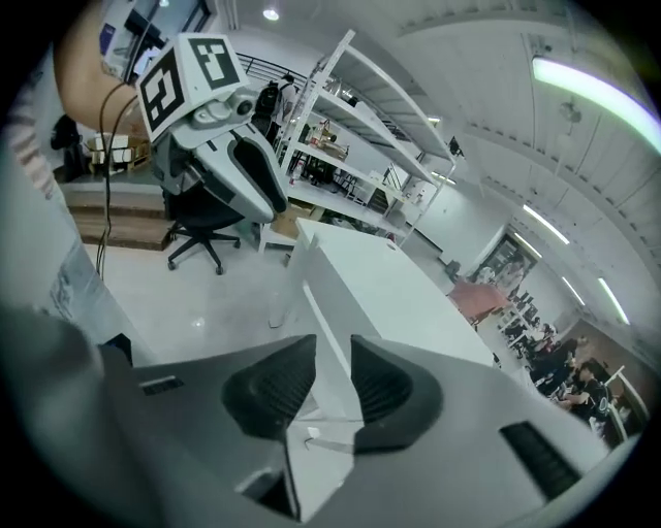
Q: Check: the spot at pixel (460,286) nearer than 0.9 meters to camera?
[1] Yes
[2] No
A: 2
Q: Find the depth of the spot at pixel (382,246).
[1] 0.77 meters
[2] 0.26 meters
[3] 0.45 meters
A: 1
Q: The spot at pixel (454,235) is how far from the camera?
[1] 24.62 meters
[2] 4.56 meters
[3] 14.04 meters
[4] 8.00 meters
A: 2
Q: Is the spot at pixel (439,216) nearer to the camera than the spot at pixel (356,153), or the other way round?
[1] the spot at pixel (439,216)
[2] the spot at pixel (356,153)
A: 2
Q: Of the spot at pixel (277,226) and the spot at pixel (213,274), is the latter farther from the camera?
[1] Yes
[2] No
A: 2
Q: If I drew a straight line from the spot at pixel (454,235) to the spot at pixel (277,226), how long would it be?
[1] 2.84 meters
[2] 4.04 meters
[3] 2.00 meters
[4] 5.76 meters
A: 4
